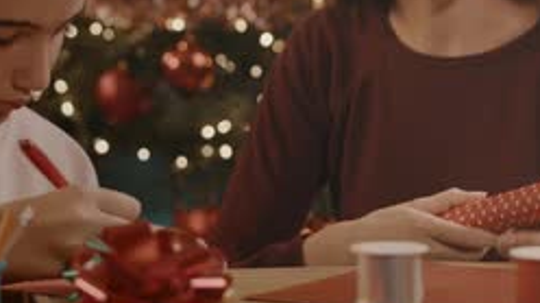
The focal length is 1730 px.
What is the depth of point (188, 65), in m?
4.105
